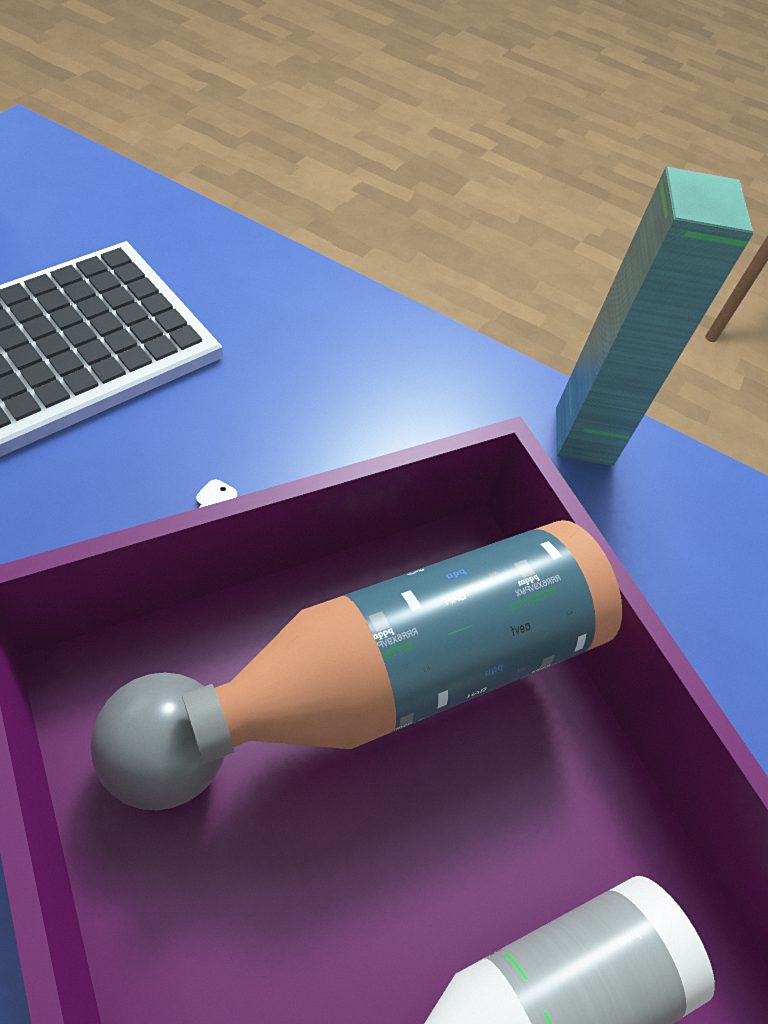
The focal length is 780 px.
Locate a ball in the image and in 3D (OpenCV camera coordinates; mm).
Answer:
(150, 744), at (-99, 99, 329)

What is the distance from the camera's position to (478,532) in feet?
1.580

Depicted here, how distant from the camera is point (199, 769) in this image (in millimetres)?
339

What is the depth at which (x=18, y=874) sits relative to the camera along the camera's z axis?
0.284 m

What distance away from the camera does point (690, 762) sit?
1.223 feet

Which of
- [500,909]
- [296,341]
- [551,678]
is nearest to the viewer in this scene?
[500,909]

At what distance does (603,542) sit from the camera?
400 mm

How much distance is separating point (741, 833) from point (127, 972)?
0.278 m

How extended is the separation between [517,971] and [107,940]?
176 millimetres

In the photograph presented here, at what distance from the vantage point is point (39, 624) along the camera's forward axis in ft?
1.271

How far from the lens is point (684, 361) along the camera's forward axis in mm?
1757

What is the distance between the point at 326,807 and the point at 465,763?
2.93 inches

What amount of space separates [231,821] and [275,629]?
0.102 m

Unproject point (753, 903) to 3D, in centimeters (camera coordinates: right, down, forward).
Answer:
(17.1, 18.1, 35.9)

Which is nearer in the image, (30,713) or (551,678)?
(30,713)

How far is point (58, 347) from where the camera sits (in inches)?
19.92

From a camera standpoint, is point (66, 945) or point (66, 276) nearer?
point (66, 945)

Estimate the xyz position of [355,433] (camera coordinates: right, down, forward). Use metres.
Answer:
(-0.019, -0.052, 0.518)
